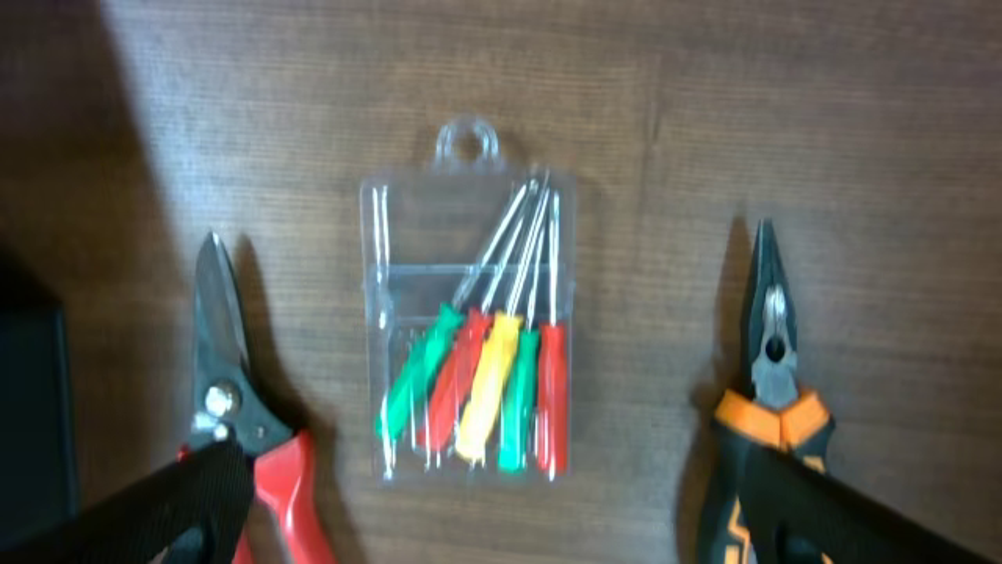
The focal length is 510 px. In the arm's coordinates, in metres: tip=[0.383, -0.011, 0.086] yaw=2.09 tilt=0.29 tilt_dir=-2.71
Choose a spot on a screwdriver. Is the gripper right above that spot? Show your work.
Screwdriver: pixel (503, 342)
Where the gripper would land: (490, 346)
Gap right in the image ≈ 0.004 m
Gap up in the image ≈ 0.001 m
Image right, in the arm's axes = (cos(yaw), sin(yaw)) = (cos(2.09), sin(2.09)) = (-0.496, 0.868)
Image up, in the arm's axes = (-sin(yaw), cos(yaw)) = (-0.868, -0.496)
Move = gap right × image right + gap up × image up = 0.004 × (-0.496, 0.868) + 0.001 × (-0.868, -0.496) = (-0.003, 0.003) m
New position = tip + move = (0.383, -0.011) + (-0.003, 0.003) = (0.380, -0.008) m
Length of the move = √((-0.003)² + 0.003²) = 0.004 m
Lined up (within 0.02 m)? 0.004 < 0.02, so yes
